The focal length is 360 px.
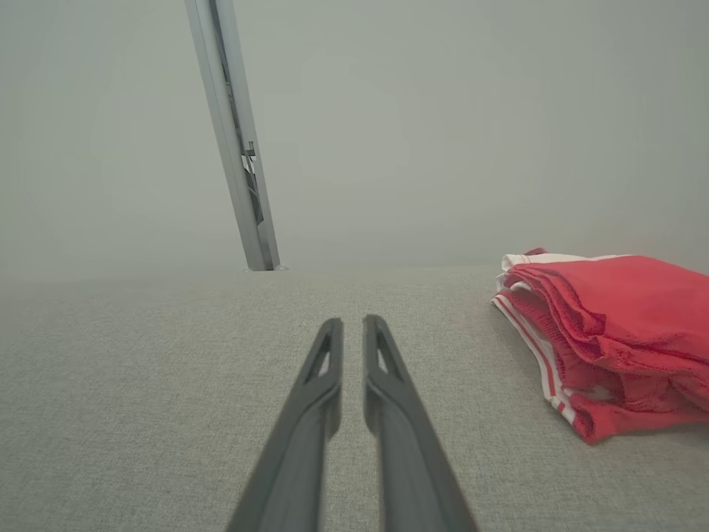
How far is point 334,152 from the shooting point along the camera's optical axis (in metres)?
0.70

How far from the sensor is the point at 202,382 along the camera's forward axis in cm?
27.4

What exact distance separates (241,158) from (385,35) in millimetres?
338

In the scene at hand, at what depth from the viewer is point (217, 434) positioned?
0.744ft

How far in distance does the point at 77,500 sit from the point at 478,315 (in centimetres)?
33.0

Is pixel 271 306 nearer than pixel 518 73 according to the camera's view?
Yes

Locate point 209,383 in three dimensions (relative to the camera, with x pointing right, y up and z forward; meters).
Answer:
(-0.113, -0.091, 0.272)

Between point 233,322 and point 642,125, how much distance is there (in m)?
0.73

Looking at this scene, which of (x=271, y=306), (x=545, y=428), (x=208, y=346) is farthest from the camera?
(x=271, y=306)

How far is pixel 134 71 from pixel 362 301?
0.63m

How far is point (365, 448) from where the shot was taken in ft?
0.70

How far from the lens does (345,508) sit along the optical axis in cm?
18.1

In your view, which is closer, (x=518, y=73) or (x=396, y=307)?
(x=396, y=307)

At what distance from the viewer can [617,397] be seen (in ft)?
0.71

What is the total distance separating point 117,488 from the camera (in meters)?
0.20

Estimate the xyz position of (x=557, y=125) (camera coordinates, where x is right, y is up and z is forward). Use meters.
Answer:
(0.348, 0.240, 0.642)

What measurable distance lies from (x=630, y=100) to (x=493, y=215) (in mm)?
277

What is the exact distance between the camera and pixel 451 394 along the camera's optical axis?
0.811ft

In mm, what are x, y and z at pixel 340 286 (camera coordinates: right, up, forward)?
(-17, -24, 422)

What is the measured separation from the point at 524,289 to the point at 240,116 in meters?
0.62

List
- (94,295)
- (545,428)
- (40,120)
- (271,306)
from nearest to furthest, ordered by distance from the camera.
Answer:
(545,428) → (271,306) → (94,295) → (40,120)

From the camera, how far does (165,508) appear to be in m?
0.18

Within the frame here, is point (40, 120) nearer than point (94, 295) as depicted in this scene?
No
